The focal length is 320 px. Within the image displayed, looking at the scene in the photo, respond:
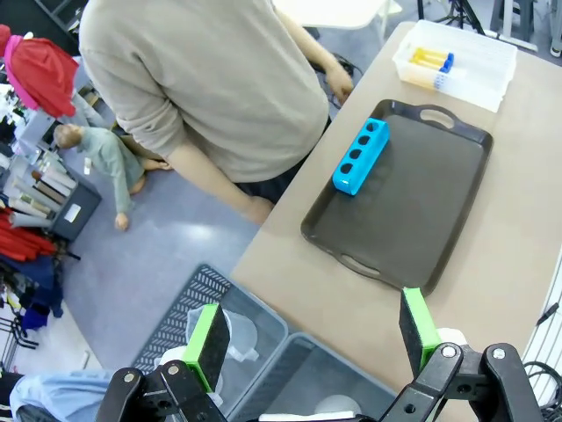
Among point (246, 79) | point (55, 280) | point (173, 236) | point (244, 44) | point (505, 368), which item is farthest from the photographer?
point (55, 280)

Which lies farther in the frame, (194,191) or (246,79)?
(194,191)

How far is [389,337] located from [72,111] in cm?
249.5

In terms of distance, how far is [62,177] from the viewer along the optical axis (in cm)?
220.7

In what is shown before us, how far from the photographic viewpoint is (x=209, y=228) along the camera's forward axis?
194.4 cm

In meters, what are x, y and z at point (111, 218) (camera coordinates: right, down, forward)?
(-1.406, 0.021, 2.362)

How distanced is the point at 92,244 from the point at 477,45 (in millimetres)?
2784

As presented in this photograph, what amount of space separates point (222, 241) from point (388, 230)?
1399 mm

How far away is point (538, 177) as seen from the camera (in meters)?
0.52

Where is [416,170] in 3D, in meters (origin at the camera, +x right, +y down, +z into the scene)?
(0.279, -0.094, 0.625)

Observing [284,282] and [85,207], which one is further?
[85,207]

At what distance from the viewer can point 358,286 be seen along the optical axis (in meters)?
0.58

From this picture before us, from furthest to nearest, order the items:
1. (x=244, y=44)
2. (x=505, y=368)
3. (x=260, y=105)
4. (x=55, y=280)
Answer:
1. (x=55, y=280)
2. (x=260, y=105)
3. (x=244, y=44)
4. (x=505, y=368)

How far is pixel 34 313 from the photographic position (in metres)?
2.17

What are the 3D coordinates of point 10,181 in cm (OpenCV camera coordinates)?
(-363.9, -45.8, 310.3)

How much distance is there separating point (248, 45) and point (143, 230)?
6.293 feet

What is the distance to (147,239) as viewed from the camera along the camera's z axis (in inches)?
83.05

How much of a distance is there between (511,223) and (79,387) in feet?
5.36

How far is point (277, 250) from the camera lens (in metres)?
0.67

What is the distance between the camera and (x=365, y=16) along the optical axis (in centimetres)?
92.8

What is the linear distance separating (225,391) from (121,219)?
78.04 inches

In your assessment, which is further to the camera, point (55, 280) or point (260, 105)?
point (55, 280)

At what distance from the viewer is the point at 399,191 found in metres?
0.62
